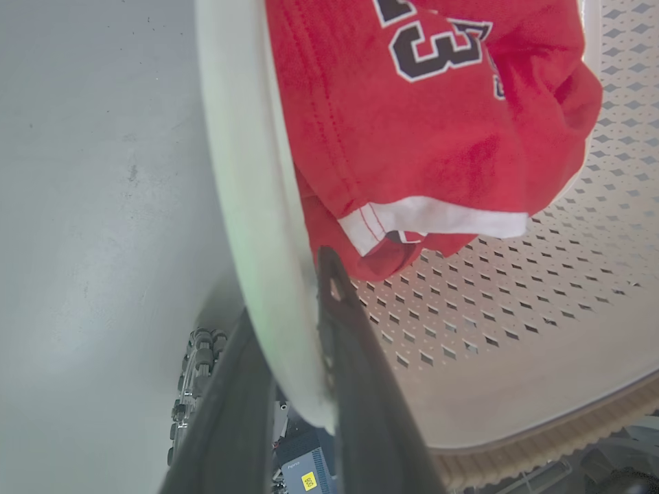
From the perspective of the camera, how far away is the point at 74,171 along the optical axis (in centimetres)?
36.5

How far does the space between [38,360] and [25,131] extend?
292mm

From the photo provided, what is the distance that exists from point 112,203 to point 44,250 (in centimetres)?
9.9

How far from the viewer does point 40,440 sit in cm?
45.0

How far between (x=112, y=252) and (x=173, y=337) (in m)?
0.15

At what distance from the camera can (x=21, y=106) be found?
33.7cm

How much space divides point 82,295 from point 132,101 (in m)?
0.25

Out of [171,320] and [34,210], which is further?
[171,320]

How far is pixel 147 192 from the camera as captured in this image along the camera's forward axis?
39.9 centimetres

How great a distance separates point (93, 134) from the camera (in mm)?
362

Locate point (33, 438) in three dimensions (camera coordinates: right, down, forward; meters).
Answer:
(-0.421, 0.275, 0.446)

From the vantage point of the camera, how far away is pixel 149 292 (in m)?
0.43

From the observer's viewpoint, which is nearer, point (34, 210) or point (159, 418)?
point (34, 210)

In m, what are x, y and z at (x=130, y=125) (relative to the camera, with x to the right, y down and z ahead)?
(-0.231, -0.142, 0.372)

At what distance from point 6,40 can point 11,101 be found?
66 mm

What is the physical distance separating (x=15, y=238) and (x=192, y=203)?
206 mm

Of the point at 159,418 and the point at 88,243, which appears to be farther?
the point at 159,418

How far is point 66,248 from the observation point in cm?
38.6

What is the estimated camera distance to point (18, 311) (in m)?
0.39

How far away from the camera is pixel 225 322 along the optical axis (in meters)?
0.49

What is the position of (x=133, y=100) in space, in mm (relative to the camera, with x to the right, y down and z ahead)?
(-225, -169, 367)
